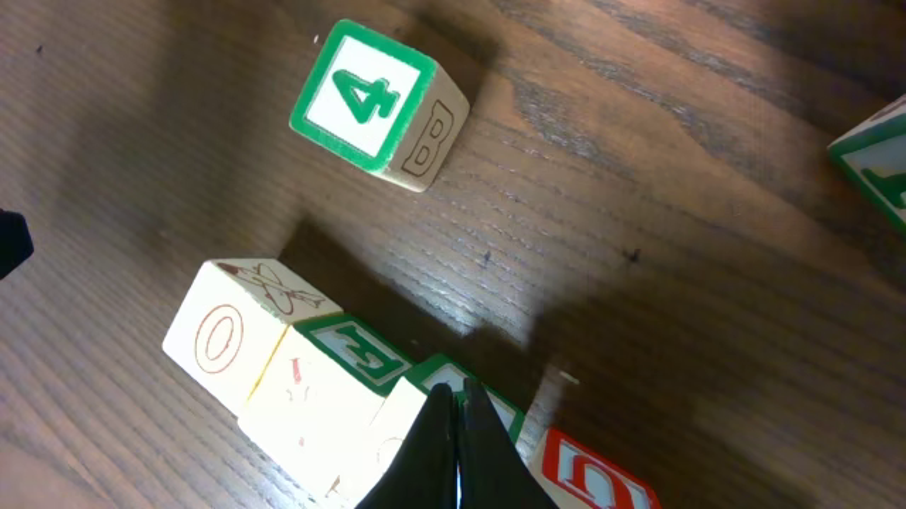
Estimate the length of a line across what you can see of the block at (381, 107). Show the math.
Real size ≈ 2.9 cm
Opposite edges: (354, 162), (411, 48)
Size in the image = √((411 - 354)² + (162 - 48)²) = 127 px
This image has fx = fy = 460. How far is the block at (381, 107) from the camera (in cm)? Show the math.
Distance from the camera = focal length × real size / size in the image = 460 × 2.9 / 127 = 10.5 cm
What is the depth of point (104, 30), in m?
0.172
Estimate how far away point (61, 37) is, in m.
0.178
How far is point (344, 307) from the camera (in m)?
0.140
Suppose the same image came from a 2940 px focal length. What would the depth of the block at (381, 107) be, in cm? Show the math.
Distance from the camera = focal length × real size / size in the image = 2940 × 2.9 / 127 = 67.1 cm
